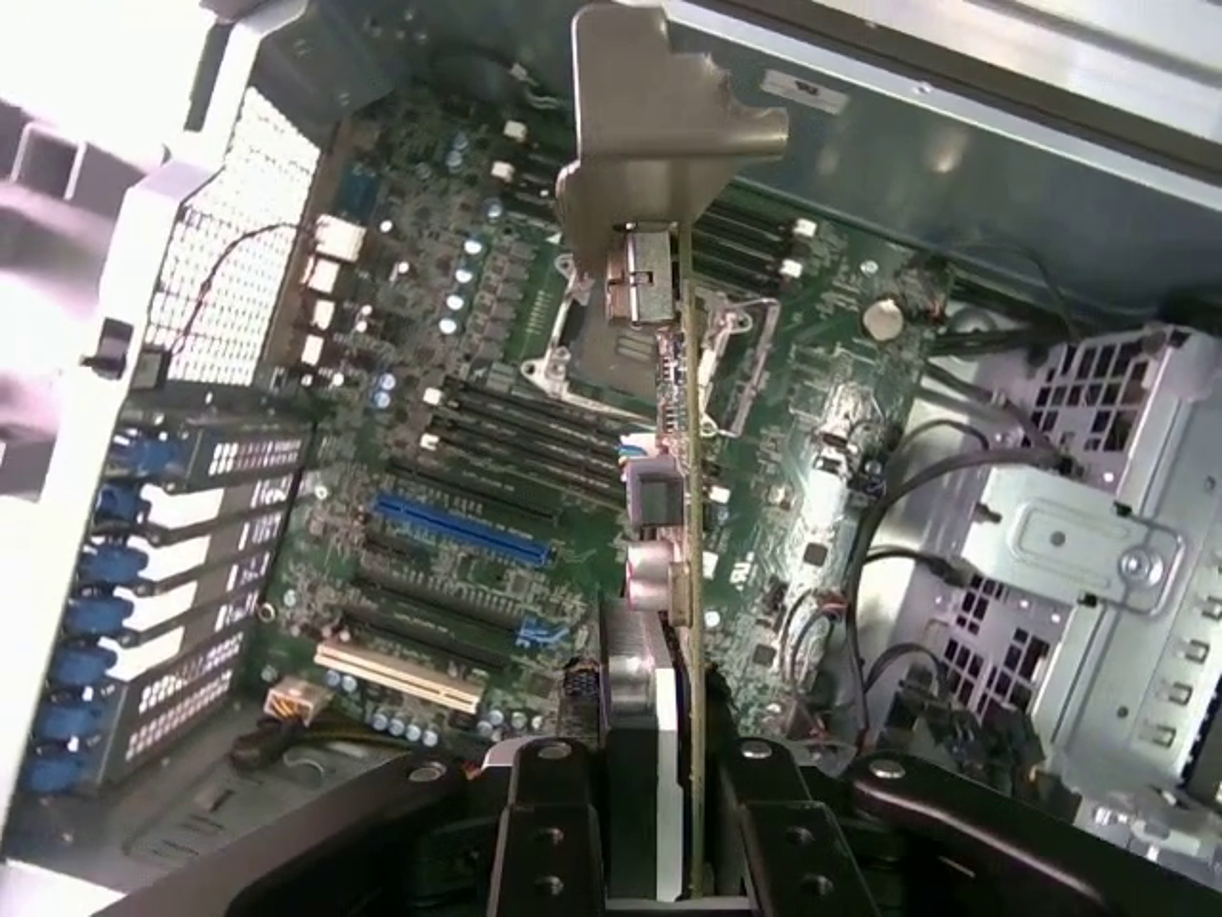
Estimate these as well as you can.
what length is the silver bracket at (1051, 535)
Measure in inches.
3.4 inches.

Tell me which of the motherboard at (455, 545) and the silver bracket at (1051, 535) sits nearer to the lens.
The silver bracket.

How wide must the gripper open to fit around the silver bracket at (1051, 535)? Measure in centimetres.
4.8 centimetres.

